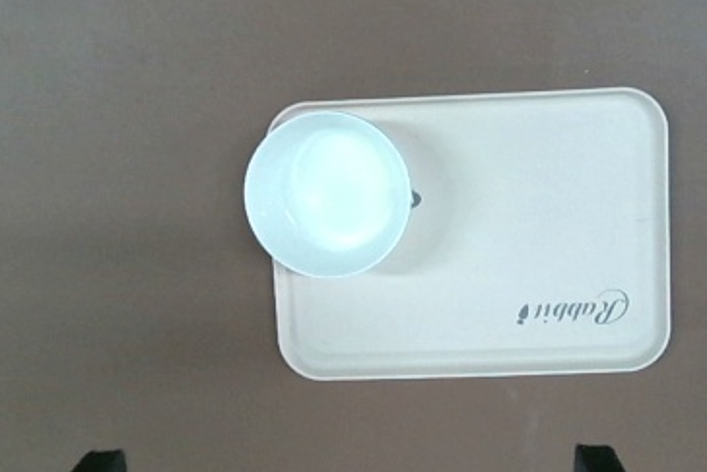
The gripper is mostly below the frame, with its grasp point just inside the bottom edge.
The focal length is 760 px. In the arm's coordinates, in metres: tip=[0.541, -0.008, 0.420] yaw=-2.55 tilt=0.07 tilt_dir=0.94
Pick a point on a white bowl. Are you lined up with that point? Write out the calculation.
White bowl: at (329, 193)
Where the gripper would land: (427, 195)
Gap right in the picture ≈ -0.073 m
Gap up in the picture ≈ 0.004 m
Picture right, in the arm's axes = (cos(yaw), sin(yaw)) = (cos(-2.55), sin(-2.55)) = (-0.830, -0.558)
Picture up, in the arm's axes = (-sin(yaw), cos(yaw)) = (0.558, -0.830)
Move = gap right × picture right + gap up × picture up = -0.073 × (-0.830, -0.558) + 0.004 × (0.558, -0.830) = (0.063, 0.037) m
Target = tip + move = (0.541, -0.008) + (0.063, 0.037) = (0.604, 0.029) m
Distance to move = √(0.063² + 0.037²) = 0.073 m
Lined up (within 0.02 m)? 0.073 ≥ 0.02, so no
